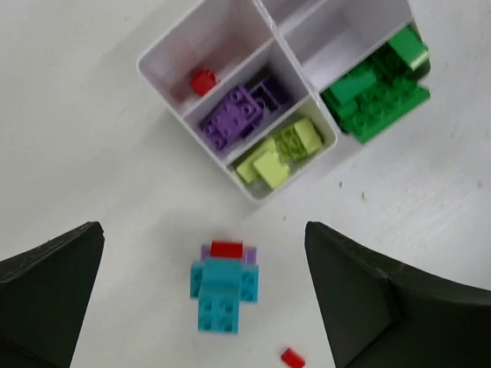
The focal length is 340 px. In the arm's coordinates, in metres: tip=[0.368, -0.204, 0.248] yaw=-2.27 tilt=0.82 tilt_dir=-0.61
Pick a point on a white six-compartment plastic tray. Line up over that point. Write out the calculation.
White six-compartment plastic tray: pixel (253, 37)
Going straight down, the gripper lands at: (230, 191)
Offset right in the image ≈ 0.026 m
Offset up in the image ≈ 0.140 m
Image right, in the arm's axes = (cos(yaw), sin(yaw)) = (cos(-2.27), sin(-2.27)) = (-0.644, -0.765)
Image up, in the arm's axes = (-sin(yaw), cos(yaw)) = (0.765, -0.644)
Move = offset right * image right + offset up * image up = 0.026 * (-0.644, -0.765) + 0.140 * (0.765, -0.644) = (0.090, -0.110) m
Target = tip + move = (0.368, -0.204) + (0.090, -0.110) = (0.458, -0.314) m
Length of the move = sqrt(0.090^2 + (-0.110)^2) = 0.142 m
Lined up to begin with (within 0.02 m)? 0.142 >= 0.02, so no
